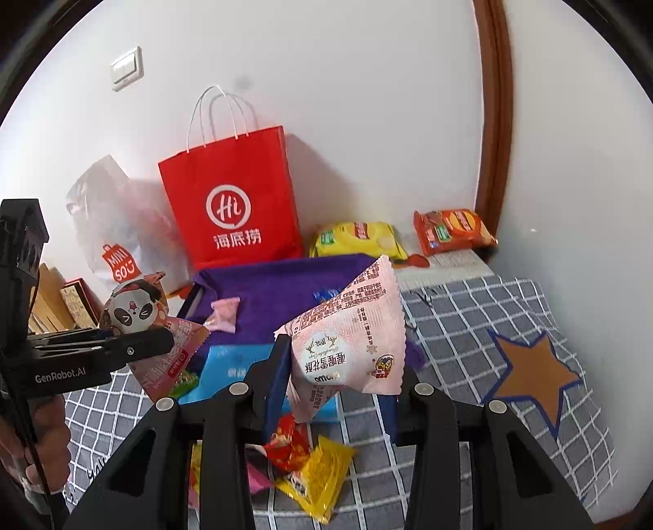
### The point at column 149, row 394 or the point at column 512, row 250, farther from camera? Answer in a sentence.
The point at column 512, row 250 lies farther out.

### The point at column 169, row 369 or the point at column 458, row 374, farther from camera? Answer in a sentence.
The point at column 458, row 374 lies farther out.

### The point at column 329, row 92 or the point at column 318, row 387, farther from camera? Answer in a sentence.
The point at column 329, row 92 lies farther out.

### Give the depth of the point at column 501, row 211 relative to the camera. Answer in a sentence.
The camera is 51.6 cm from the point at column 501, row 211.

